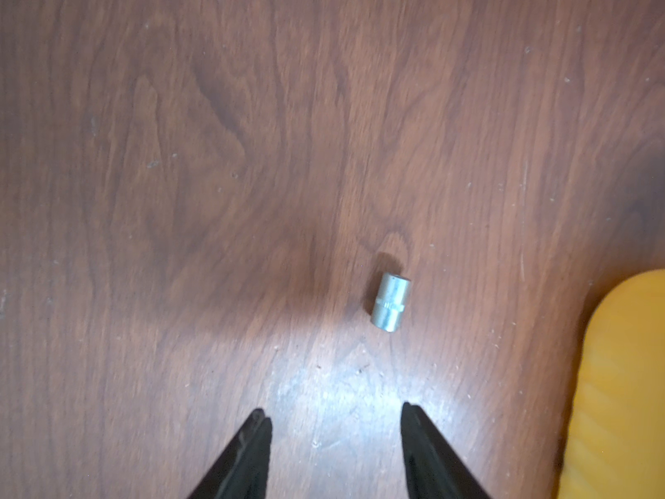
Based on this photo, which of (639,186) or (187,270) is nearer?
(187,270)

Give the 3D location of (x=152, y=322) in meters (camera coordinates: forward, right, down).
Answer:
(0.130, -0.083, 0.031)

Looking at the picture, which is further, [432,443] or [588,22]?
[588,22]

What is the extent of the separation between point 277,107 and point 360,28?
5.1 cm

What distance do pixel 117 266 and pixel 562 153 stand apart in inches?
8.77

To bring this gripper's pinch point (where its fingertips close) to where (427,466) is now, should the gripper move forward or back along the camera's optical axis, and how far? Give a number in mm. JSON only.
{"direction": "back", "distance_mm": 23}

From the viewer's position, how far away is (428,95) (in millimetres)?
134

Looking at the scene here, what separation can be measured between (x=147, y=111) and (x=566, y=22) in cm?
20.1

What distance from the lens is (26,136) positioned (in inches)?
4.64

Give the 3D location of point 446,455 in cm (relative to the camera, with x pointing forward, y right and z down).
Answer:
(6.8, 2.8, 4.8)

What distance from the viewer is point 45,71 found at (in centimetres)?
11.6

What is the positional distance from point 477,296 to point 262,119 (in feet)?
0.443

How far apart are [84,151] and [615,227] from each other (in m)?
0.264

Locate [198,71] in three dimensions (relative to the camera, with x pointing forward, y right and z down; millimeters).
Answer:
(122, -57, -71)

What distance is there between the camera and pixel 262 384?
0.138 meters

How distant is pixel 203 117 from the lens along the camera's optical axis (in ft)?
0.407

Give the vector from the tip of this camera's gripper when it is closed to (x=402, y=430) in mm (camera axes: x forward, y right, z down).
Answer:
(2, 22, 7)

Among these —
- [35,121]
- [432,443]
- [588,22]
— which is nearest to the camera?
[432,443]

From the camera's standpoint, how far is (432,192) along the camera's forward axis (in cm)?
13.9

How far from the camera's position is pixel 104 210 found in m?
0.123

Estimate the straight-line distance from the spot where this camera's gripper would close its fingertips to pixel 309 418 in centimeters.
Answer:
5.9

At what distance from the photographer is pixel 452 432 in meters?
0.153

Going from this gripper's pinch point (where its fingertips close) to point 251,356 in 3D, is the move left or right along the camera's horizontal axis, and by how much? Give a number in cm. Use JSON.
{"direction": "left", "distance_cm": 4.2}

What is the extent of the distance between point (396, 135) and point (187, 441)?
0.566 feet

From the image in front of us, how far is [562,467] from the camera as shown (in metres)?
0.155

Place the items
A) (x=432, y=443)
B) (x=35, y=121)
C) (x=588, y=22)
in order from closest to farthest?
1. (x=432, y=443)
2. (x=35, y=121)
3. (x=588, y=22)
